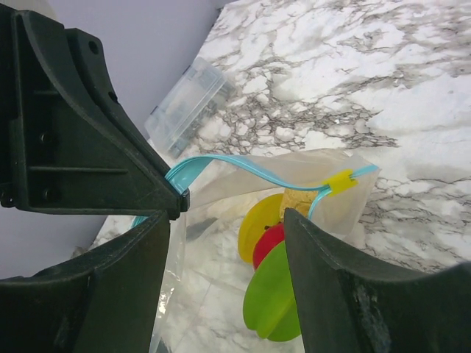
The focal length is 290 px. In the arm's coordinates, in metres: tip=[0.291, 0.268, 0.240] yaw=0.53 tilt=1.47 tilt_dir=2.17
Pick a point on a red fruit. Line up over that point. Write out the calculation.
Red fruit: at (274, 235)
Spot straight below the gripper: (358, 289)
Error right in the image ≈ -0.046 m
Error up in the image ≈ 0.043 m
Image right, in the arm's axes = (cos(yaw), sin(yaw)) = (cos(0.53), sin(0.53)) = (0.863, 0.506)
Image up, in the arm's axes = (-sin(yaw), cos(yaw)) = (-0.506, 0.863)
Move = error right × image right + error up × image up = -0.046 × (0.863, 0.506) + 0.043 × (-0.506, 0.863) = (-0.061, 0.014) m
New position = tip + move = (0.291, 0.268) + (-0.061, 0.014) = (0.230, 0.282) m
Distance to move = √((-0.061)² + 0.014²) = 0.063 m
Already lined up (within 0.02 m)? 0.063 ≥ 0.02, so no
